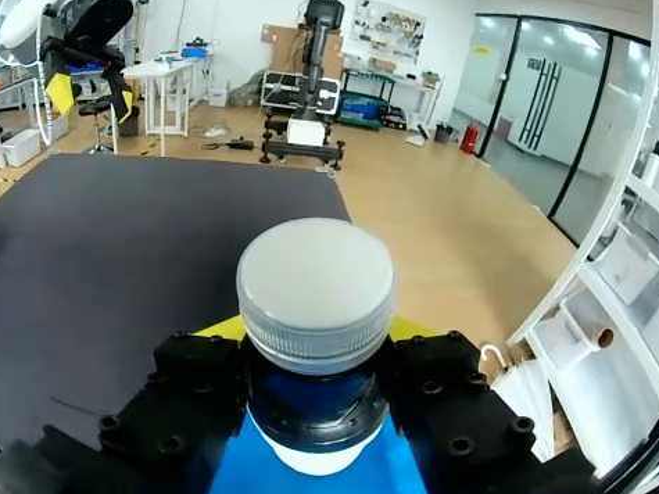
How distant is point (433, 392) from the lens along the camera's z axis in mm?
67

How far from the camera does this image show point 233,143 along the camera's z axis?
7.750ft

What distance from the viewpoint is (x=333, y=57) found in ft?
9.41

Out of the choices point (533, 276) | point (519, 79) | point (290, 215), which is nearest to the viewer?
point (290, 215)

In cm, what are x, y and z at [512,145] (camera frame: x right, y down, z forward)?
(234.4, -122.4, 304.4)

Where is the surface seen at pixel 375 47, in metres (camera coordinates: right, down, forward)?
(0.639, -2.718, 3.332)

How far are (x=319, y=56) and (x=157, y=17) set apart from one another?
2.70m

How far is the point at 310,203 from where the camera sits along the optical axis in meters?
0.49

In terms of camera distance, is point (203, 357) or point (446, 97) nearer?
point (203, 357)

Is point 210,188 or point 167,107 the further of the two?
point 167,107

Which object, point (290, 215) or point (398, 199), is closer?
point (290, 215)

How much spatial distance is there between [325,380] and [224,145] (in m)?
2.62

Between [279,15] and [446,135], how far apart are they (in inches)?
109.10

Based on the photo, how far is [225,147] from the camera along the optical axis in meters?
2.31

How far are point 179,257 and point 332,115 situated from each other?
11.021ft

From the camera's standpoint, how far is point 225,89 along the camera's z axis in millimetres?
3176

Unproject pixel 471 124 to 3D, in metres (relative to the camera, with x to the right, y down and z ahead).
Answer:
(1.985, -1.656, 3.485)

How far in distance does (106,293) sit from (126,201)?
0.625 feet

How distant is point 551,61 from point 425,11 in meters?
1.95

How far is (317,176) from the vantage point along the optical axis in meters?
0.57

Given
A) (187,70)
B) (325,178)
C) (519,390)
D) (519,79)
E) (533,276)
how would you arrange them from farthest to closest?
1. (519,79)
2. (187,70)
3. (533,276)
4. (519,390)
5. (325,178)

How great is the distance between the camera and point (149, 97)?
2.03m

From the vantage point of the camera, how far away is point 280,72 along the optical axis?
2.92 meters
